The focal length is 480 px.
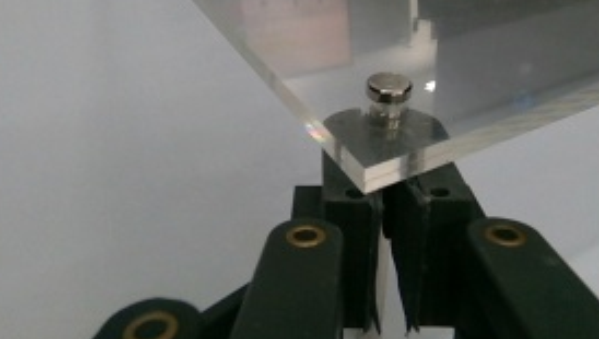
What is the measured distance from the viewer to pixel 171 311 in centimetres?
6.0

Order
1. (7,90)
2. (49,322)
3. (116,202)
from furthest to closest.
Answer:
(7,90)
(116,202)
(49,322)

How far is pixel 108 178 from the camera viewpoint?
0.143 meters

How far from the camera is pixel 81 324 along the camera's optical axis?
118 mm

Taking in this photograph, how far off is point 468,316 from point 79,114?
0.439 feet

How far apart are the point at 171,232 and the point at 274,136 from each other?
0.046 metres

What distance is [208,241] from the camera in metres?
0.134

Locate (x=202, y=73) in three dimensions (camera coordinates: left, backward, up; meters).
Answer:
(0.035, -0.174, 0.035)

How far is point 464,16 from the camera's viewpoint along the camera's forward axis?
0.361 ft

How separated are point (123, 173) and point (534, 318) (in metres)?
0.121

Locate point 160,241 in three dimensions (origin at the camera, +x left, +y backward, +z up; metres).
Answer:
(0.037, -0.133, -0.019)

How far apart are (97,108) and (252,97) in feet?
0.168

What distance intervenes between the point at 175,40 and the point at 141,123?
4.4 centimetres

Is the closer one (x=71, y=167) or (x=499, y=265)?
(x=499, y=265)

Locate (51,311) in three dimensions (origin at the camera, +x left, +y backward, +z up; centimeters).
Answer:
(5.9, -11.9, -3.4)

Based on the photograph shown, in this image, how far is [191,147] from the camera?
0.153 metres

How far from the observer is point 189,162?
0.489 feet

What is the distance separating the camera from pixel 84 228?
133mm

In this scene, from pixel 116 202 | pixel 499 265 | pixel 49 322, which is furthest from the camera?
pixel 116 202

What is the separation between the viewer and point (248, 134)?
0.519 ft

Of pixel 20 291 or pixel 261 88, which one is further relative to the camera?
pixel 261 88

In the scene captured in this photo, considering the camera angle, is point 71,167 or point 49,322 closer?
point 49,322
